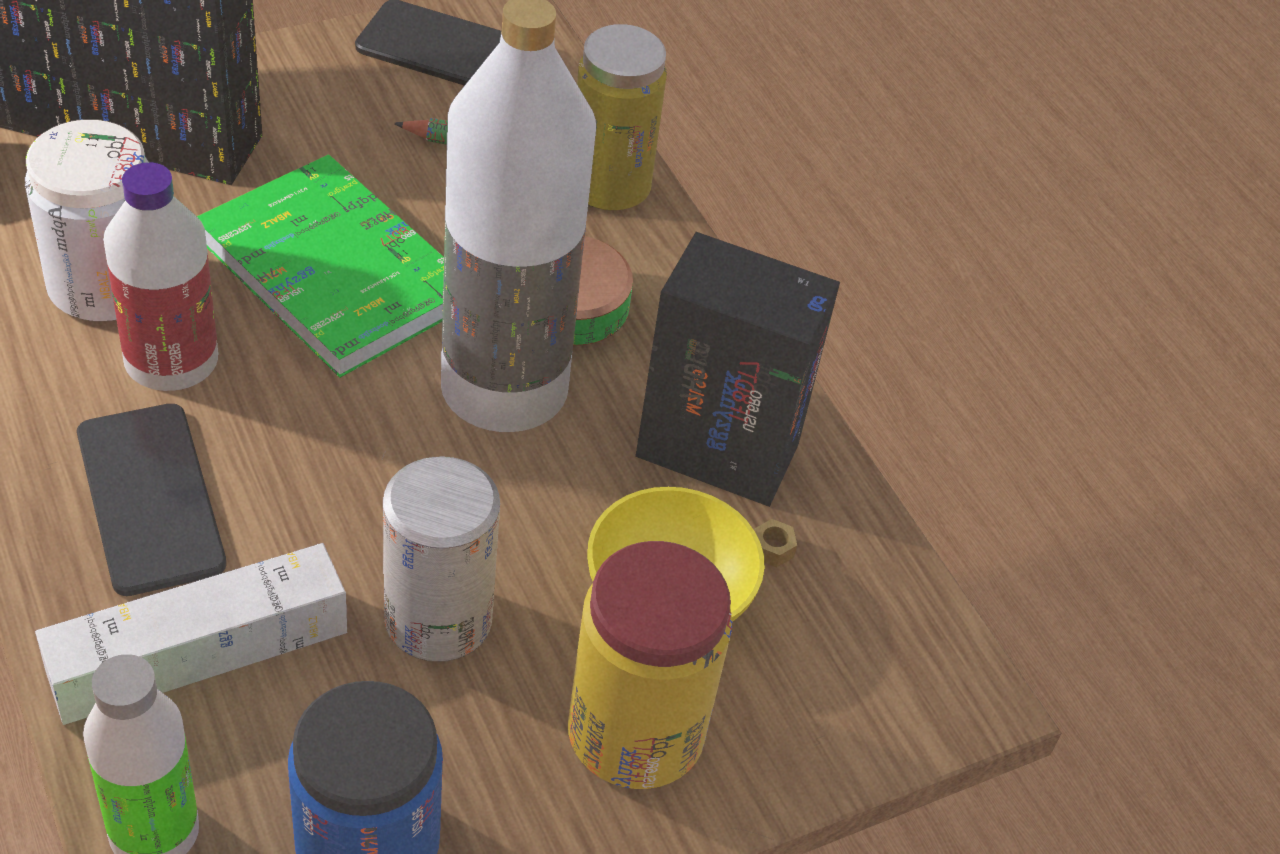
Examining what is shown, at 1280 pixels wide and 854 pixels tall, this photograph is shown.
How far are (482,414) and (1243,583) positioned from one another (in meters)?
1.459

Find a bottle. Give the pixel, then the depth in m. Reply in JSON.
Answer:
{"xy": [160, 283], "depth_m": 1.144}

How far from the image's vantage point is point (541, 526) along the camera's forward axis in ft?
3.854

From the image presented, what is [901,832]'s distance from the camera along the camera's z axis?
2.062m

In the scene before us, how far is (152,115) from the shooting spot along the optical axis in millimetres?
1323

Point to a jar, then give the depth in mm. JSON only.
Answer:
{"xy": [623, 111], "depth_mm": 1301}

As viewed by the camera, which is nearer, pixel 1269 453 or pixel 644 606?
pixel 644 606

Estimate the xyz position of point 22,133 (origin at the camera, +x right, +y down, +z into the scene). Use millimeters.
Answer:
(-466, -222, 1370)

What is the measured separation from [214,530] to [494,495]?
21.2 centimetres

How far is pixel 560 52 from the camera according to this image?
1.501 meters

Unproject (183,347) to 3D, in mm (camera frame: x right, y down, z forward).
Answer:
(-300, -52, 1192)

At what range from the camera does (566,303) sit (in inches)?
45.59

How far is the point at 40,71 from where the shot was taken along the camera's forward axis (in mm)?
1318

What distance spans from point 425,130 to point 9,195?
1.017 feet

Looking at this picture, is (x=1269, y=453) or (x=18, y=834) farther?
(x=1269, y=453)

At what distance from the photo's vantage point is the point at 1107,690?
2.220 metres

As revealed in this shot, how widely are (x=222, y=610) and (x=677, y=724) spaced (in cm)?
27.5

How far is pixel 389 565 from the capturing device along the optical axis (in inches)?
41.23

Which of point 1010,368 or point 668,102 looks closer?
point 1010,368
